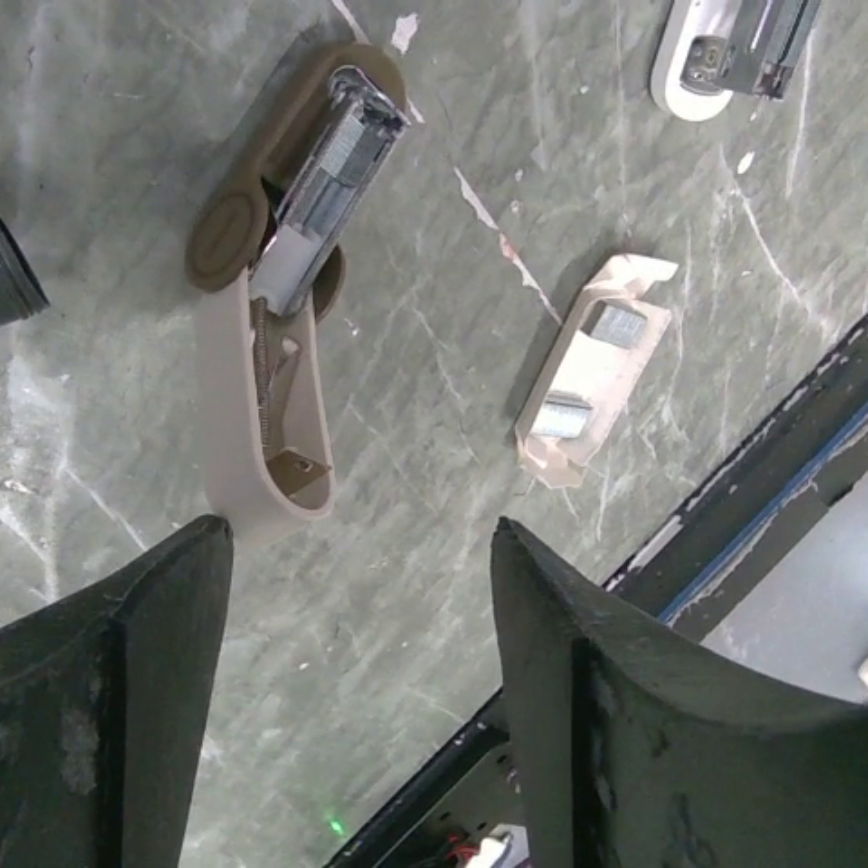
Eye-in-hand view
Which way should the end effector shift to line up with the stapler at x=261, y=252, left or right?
Left

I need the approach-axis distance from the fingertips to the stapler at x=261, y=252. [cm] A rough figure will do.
6 centimeters

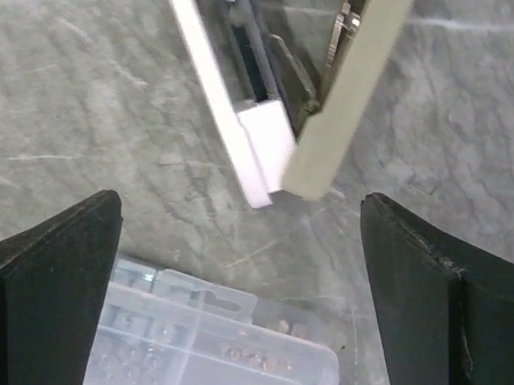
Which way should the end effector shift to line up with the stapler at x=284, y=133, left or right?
Right

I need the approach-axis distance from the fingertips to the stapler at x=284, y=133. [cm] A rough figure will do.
5 centimeters

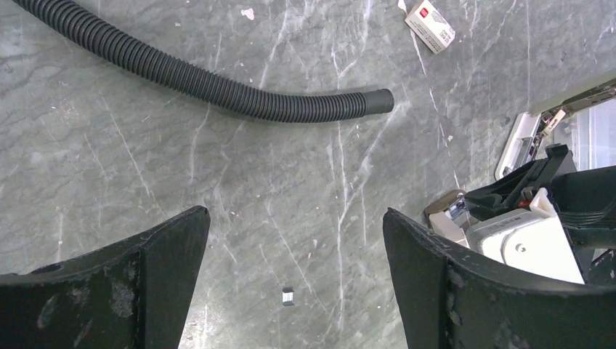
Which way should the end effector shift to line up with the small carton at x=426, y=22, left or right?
Right

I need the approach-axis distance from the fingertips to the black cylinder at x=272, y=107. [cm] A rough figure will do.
13 centimeters

